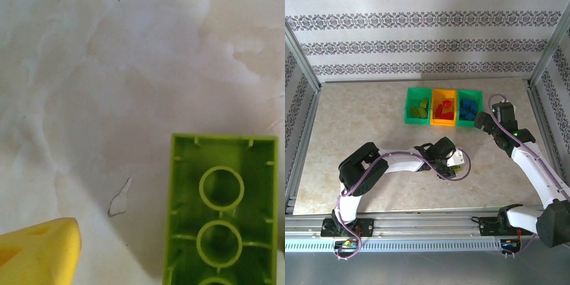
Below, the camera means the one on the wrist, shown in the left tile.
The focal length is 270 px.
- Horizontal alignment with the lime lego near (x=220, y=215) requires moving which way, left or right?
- right
